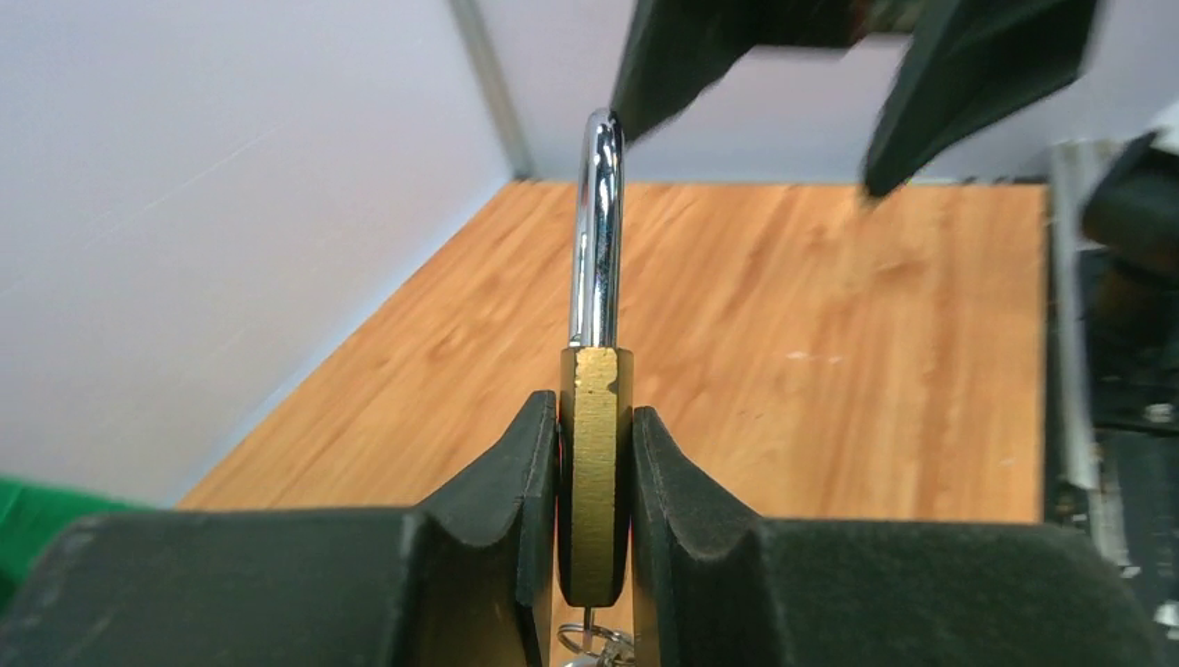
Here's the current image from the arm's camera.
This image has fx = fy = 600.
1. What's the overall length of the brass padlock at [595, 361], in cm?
10.5 centimeters end to end.
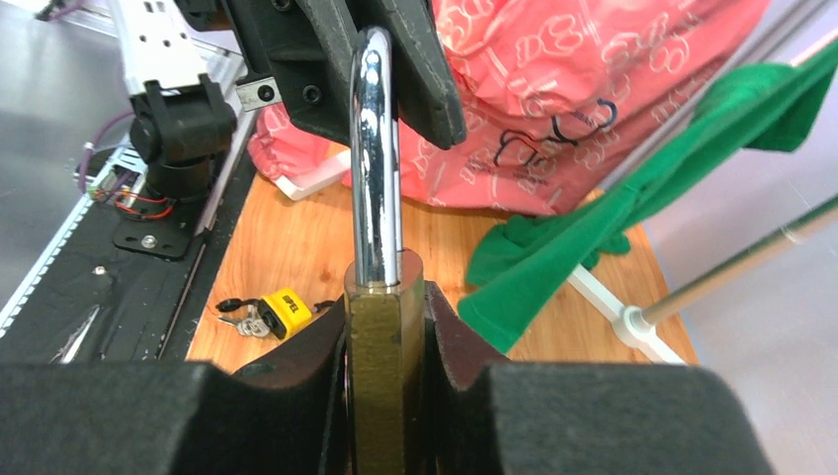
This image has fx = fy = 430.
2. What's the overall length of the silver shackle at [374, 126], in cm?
5.4 centimeters end to end.
